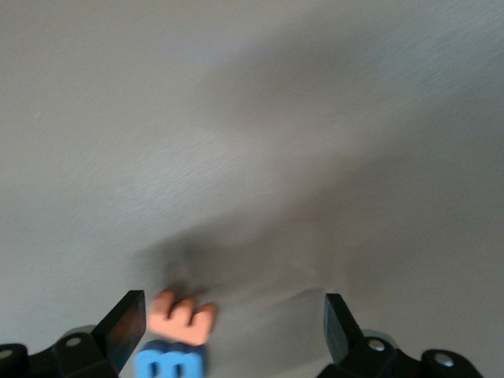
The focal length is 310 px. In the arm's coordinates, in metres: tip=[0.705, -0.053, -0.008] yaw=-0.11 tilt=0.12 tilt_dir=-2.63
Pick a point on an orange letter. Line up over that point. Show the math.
Orange letter: at (182, 316)
Spot straight below the gripper: (235, 307)
Error right in the picture: about -0.026 m
Error up in the picture: about -0.001 m
Picture right, in the arm's axes = (cos(yaw), sin(yaw)) = (cos(-0.11), sin(-0.11)) = (0.994, -0.110)
Picture up, in the arm's axes = (-sin(yaw), cos(yaw)) = (0.110, 0.994)
Move = error right * picture right + error up * picture up = -0.026 * (0.994, -0.110) + (-0.001) * (0.110, 0.994) = (-0.026, 0.002) m
Target = tip + move = (0.705, -0.053) + (-0.026, 0.002) = (0.679, -0.051) m
Distance to move = sqrt((-0.026)^2 + 0.002^2) = 0.026 m
Lined up already (within 0.02 m)? 0.026 >= 0.02, so no
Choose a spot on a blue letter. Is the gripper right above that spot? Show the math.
Blue letter: at (170, 361)
Spot straight below the gripper: (235, 307)
Error right in the picture: about -0.035 m
Error up in the picture: about -0.029 m
Picture right, in the arm's axes = (cos(yaw), sin(yaw)) = (cos(-0.11), sin(-0.11)) = (0.994, -0.110)
Picture up, in the arm's axes = (-sin(yaw), cos(yaw)) = (0.110, 0.994)
Move = error right * picture right + error up * picture up = -0.035 * (0.994, -0.110) + (-0.029) * (0.110, 0.994) = (-0.038, -0.025) m
Target = tip + move = (0.705, -0.053) + (-0.038, -0.025) = (0.667, -0.078) m
Distance to move = sqrt((-0.038)^2 + (-0.025)^2) = 0.045 m
Lined up (within 0.02 m)? 0.045 >= 0.02, so no
